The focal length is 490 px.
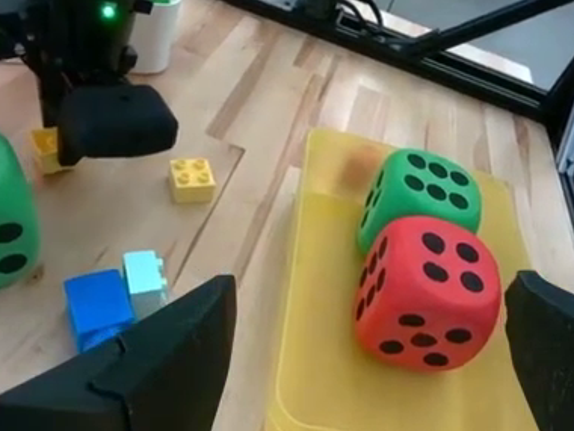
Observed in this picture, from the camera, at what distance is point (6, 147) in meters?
0.300

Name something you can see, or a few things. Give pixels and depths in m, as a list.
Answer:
- pink die (426,289): 0.298 m

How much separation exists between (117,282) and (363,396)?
0.584 ft

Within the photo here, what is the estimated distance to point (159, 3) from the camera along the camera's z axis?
46.2 centimetres

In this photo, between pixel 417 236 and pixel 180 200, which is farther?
pixel 180 200

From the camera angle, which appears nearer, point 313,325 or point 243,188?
point 313,325

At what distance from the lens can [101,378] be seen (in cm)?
6.4

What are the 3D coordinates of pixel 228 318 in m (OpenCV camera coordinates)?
(-0.012, 0.021, 0.102)

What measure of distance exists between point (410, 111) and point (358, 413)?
40.0 cm

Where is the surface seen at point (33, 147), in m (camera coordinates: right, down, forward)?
(-0.193, -0.052, 0.387)

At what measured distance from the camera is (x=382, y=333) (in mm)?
324

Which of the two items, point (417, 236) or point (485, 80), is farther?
point (485, 80)

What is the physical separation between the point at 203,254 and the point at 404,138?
0.968ft

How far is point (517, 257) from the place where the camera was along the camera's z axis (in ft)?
1.271

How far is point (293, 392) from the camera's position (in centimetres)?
32.3

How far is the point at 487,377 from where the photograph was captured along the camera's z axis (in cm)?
36.3

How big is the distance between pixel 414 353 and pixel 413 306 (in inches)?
1.94

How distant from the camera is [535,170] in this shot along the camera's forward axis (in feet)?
1.928
